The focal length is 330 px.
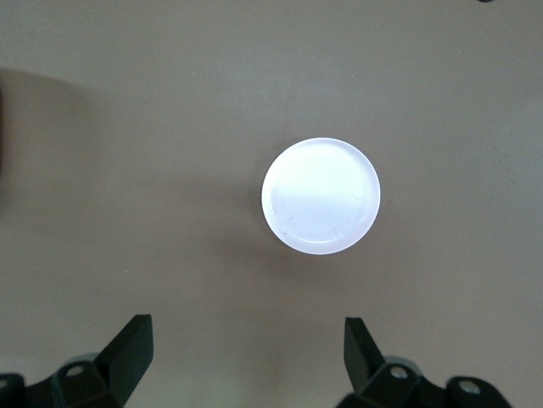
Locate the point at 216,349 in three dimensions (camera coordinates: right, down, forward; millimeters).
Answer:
(-103, 261, 592)

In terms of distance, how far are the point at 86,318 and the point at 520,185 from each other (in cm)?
77.0

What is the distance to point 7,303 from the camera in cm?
58.8

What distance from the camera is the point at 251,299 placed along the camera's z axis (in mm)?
571

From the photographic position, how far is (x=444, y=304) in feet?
1.84

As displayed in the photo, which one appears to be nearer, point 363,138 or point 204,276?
point 363,138

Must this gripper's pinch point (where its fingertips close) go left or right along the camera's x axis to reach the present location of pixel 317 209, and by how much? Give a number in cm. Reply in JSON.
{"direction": "right", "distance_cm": 8.2}

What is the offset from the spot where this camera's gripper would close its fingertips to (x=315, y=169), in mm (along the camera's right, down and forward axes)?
(76, -116, 353)

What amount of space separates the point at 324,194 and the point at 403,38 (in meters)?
0.26

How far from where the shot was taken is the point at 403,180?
521 mm

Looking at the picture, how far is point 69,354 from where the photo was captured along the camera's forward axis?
605 millimetres

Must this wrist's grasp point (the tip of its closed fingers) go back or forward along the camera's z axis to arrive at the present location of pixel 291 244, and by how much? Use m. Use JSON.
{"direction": "forward", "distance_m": 0.371}

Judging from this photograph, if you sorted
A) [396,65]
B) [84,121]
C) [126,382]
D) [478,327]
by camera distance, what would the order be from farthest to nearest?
[478,327]
[84,121]
[396,65]
[126,382]

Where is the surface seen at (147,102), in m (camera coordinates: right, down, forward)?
(-0.197, -0.161, 0.510)

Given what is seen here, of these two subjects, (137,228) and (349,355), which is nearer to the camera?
(349,355)

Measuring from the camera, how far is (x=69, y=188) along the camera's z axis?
54.2 cm

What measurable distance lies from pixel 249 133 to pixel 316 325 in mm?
350

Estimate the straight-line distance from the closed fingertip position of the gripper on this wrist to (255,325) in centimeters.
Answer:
44.4

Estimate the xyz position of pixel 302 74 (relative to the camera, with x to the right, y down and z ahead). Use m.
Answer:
(0.043, -0.198, 0.494)

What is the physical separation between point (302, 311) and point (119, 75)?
1.597 ft

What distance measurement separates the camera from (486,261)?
0.54 m

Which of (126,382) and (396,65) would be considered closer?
(126,382)

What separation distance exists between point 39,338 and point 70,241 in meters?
0.20

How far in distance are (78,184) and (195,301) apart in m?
0.28

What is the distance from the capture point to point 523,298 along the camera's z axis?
55.4 cm

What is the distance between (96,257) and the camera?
1.852ft

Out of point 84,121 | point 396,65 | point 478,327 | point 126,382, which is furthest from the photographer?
point 478,327
